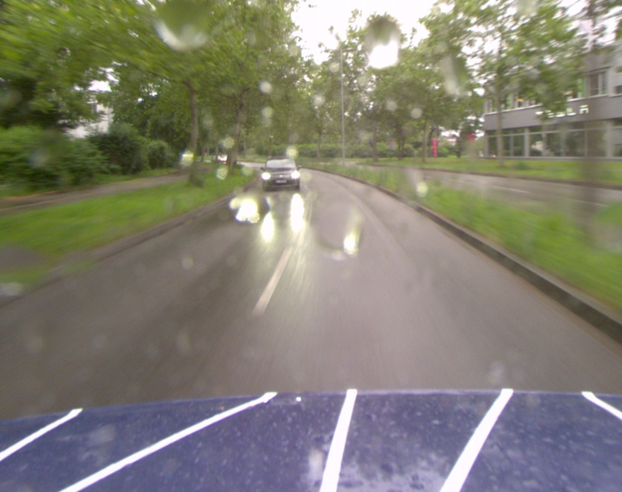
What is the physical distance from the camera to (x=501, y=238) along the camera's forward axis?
7.40 m

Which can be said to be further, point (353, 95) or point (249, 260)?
point (353, 95)

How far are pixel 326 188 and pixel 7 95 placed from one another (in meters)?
17.3

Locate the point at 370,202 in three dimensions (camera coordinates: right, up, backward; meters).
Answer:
(2.08, 1.48, -15.54)

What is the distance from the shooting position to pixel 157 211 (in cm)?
1312

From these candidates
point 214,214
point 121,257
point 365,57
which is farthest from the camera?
point 365,57

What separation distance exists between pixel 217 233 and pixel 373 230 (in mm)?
3579

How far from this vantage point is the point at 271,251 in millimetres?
8622

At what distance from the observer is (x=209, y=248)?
9.16 metres

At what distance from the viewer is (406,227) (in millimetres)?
10321

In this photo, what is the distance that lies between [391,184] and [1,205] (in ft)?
45.6

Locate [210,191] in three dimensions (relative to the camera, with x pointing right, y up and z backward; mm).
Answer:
(-4090, 2352, -19484)

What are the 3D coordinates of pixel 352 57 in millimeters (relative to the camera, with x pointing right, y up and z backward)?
(5336, 23876, -55062)

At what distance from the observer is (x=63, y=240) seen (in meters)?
9.16

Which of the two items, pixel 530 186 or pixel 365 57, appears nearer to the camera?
pixel 530 186

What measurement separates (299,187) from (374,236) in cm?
1260

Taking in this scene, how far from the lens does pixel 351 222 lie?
11.5 meters

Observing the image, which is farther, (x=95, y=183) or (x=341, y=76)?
(x=341, y=76)

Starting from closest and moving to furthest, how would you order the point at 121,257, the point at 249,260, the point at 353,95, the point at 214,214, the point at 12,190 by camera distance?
the point at 249,260 < the point at 121,257 < the point at 214,214 < the point at 12,190 < the point at 353,95

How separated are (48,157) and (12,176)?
7.46 ft

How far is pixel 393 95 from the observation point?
4097 cm

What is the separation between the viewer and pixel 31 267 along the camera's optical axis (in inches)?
292

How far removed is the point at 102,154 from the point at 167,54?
47.9 ft
